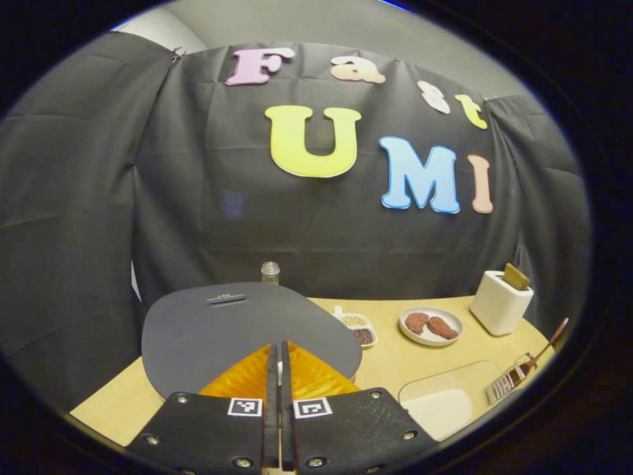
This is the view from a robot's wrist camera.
How much farther away does the spot at (165, 129) sit than the spot at (262, 355)? Answer in centimeters.
=> 44.9
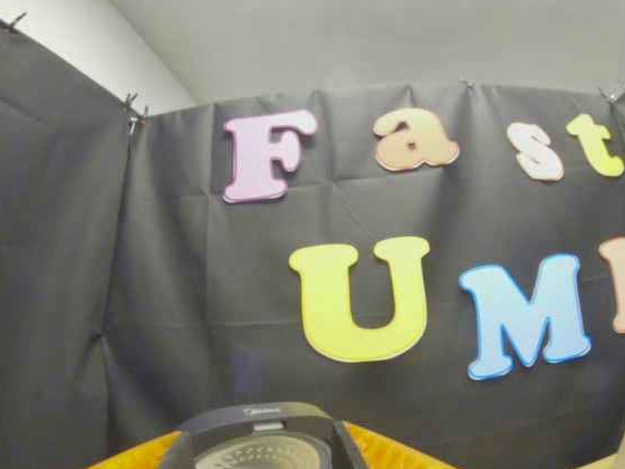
How much farther away does the spot at (380, 228) sit than the spot at (21, 249)? Answer in centimeters.
=> 30.3
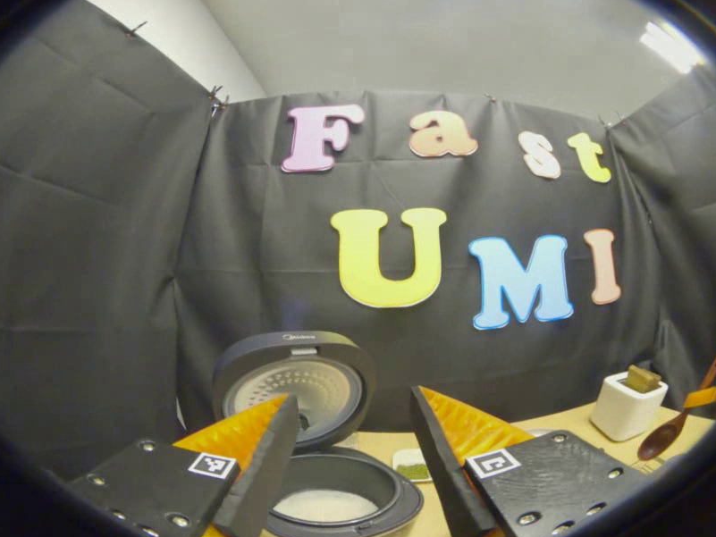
How much farther away does the spot at (358, 44) sit than the spot at (365, 171)? Answer in centimeters.
=> 87.8
